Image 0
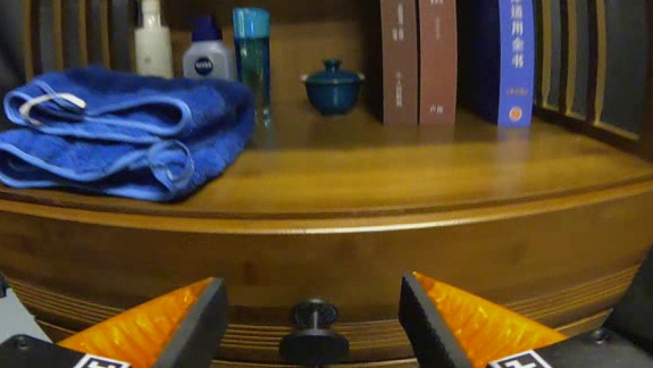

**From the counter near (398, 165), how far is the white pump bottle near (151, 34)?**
32.3 centimetres

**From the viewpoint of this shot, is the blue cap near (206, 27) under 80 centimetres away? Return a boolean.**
true

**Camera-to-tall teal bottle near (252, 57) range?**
37.1 centimetres

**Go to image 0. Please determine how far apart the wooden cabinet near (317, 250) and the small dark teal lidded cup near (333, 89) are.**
26.2 centimetres

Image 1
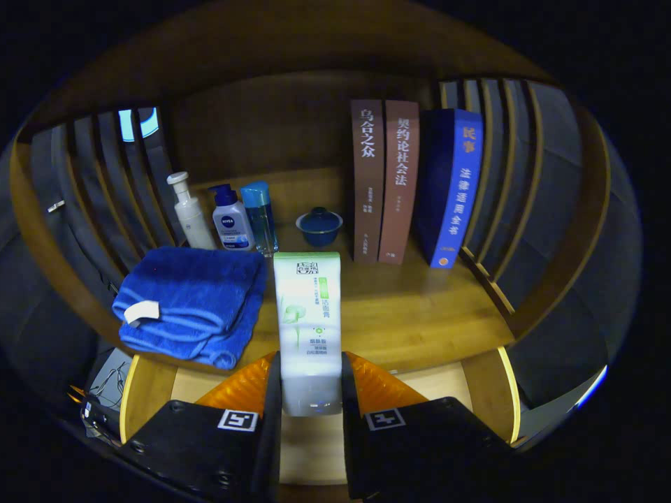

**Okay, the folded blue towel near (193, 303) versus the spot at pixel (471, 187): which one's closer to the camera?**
the folded blue towel near (193, 303)

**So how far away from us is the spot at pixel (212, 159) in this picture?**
37.6 centimetres

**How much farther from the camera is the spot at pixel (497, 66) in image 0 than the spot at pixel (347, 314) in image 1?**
6.8 centimetres

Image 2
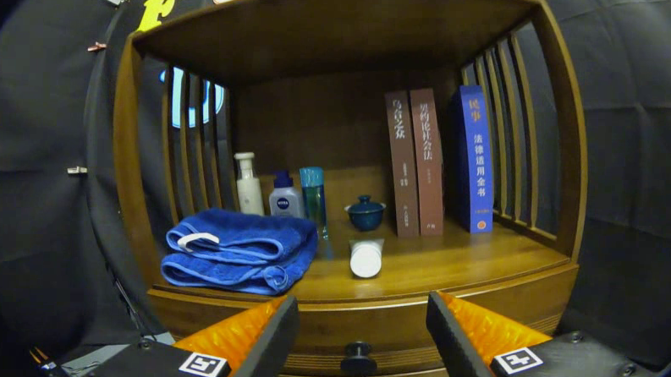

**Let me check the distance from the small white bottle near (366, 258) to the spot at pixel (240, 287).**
15.4 centimetres

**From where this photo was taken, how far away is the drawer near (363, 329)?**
24.8 centimetres

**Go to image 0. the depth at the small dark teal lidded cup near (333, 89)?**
39.9 centimetres

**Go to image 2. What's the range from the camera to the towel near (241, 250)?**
31.4 centimetres

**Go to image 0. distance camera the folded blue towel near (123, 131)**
21.1 centimetres

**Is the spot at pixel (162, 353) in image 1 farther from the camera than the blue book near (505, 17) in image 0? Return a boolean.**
false

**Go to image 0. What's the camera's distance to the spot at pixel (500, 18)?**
31.0 centimetres

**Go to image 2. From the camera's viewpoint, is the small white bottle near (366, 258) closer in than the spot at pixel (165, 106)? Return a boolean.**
true

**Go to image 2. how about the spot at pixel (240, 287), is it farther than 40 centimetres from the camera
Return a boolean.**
false

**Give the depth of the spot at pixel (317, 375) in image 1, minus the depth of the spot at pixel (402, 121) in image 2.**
-31.9 centimetres

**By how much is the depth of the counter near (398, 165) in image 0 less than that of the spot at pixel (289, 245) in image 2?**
5.7 centimetres

